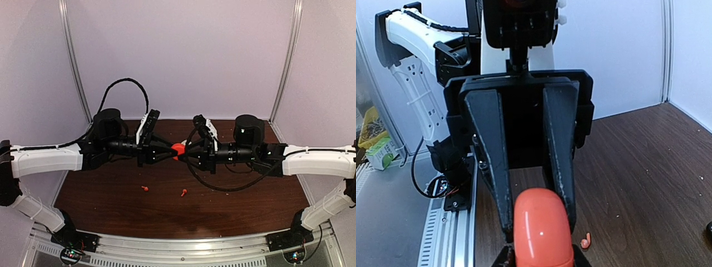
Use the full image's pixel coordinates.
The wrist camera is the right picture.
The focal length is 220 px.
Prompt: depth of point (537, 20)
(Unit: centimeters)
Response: 9.9 cm

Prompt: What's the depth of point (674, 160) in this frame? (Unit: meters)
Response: 0.473 m

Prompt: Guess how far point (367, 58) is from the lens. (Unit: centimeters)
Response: 52.3 cm

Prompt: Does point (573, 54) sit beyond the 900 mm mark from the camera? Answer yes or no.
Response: no

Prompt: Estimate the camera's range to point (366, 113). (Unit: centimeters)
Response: 90.5 cm

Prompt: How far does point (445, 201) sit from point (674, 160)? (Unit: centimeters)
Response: 57.8 cm

